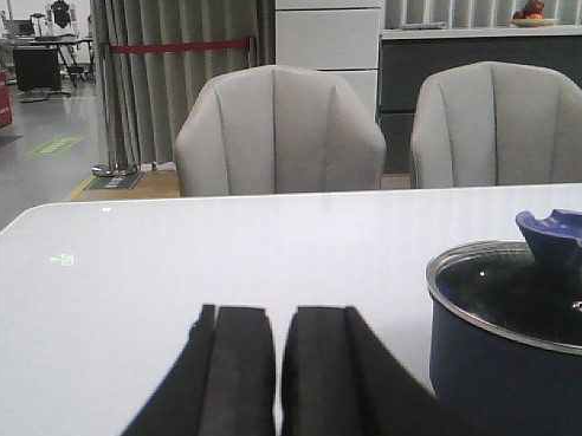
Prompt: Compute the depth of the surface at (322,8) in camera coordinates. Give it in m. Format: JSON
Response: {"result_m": 3.035}

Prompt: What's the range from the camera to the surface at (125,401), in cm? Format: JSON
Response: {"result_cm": 43.4}

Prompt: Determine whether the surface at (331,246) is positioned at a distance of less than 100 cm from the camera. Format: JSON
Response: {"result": true}

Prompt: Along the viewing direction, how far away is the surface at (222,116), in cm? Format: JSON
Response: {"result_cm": 135.0}

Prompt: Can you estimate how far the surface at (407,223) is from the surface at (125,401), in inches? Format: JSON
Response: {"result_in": 18.6}

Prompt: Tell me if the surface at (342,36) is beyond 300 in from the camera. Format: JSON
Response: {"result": false}

